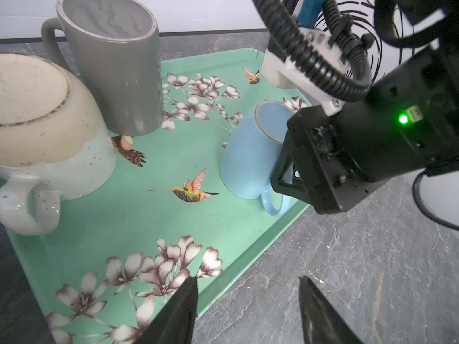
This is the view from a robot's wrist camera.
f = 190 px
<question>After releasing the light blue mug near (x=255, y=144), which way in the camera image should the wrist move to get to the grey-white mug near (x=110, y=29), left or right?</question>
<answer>left</answer>
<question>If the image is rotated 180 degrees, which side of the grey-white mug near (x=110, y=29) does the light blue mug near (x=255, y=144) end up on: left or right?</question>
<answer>left</answer>
